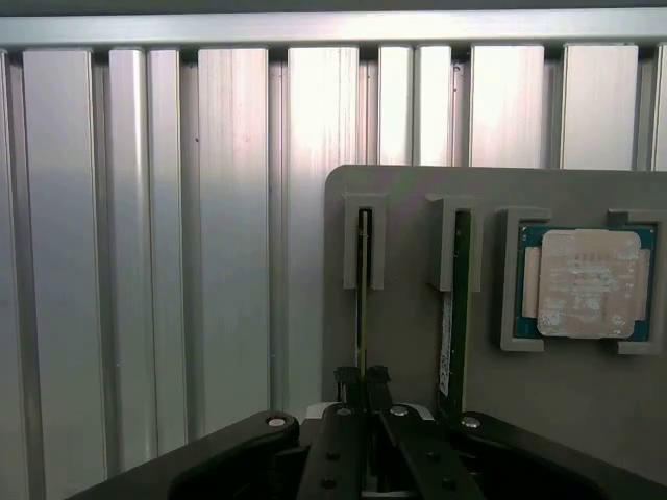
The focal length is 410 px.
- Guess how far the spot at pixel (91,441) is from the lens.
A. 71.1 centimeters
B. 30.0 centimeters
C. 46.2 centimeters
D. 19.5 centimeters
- D
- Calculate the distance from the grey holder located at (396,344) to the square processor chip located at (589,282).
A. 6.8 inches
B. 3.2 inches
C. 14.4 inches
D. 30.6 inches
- B
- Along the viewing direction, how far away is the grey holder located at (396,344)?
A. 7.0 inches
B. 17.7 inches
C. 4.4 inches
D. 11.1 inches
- A
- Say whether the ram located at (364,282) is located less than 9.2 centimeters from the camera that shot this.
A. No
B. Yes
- A
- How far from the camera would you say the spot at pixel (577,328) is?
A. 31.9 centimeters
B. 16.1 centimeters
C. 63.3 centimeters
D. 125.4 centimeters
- B
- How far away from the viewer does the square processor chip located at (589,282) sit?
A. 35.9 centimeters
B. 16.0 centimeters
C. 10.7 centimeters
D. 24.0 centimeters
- B
